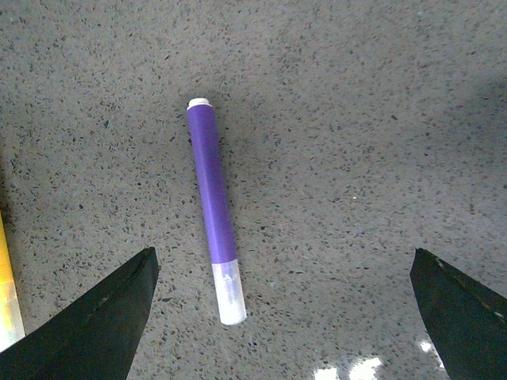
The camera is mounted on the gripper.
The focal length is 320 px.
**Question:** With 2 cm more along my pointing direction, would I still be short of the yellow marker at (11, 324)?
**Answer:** yes

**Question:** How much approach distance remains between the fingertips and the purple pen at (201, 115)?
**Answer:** 4.2 in or so.

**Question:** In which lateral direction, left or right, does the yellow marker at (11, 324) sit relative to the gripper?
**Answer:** Pretty sure it's left.

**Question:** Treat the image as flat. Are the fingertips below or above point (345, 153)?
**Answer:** The fingertips appear below point (345, 153) in the image.

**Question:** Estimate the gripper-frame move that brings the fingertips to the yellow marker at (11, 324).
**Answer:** Move the gripper 5.6 in left, 3.1 in down and 1.4 in forward.

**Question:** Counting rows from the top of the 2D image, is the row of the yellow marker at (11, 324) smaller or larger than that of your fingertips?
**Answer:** The row number is larger for the yellow marker at (11, 324).

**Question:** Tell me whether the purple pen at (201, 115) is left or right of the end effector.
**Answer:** It's left for the purple pen at (201, 115).

